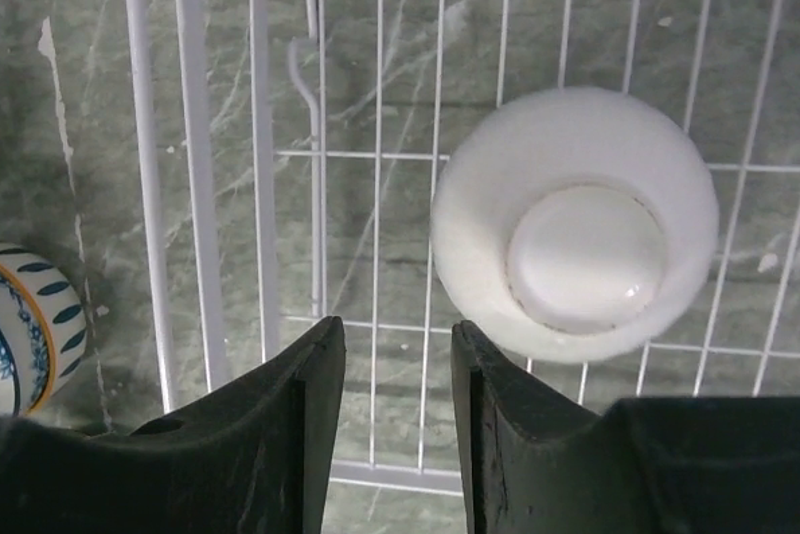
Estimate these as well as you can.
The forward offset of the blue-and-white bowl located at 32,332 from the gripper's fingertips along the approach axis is 6.8 cm.
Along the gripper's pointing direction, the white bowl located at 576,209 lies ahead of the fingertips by 4.5 cm.
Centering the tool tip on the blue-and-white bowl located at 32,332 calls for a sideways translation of 20.4 cm to the left.
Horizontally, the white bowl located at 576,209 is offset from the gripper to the right.
